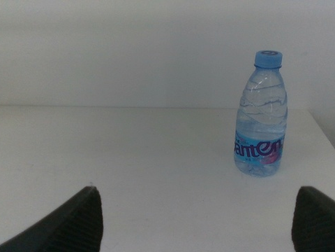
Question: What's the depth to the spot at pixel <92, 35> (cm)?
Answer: 60.0cm

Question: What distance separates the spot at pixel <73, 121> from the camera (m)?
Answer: 0.607m

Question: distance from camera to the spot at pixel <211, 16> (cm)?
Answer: 56.0cm

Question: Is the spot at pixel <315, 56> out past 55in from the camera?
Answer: no

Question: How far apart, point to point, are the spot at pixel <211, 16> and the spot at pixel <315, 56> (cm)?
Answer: 20.7cm

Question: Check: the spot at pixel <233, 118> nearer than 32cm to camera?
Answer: no

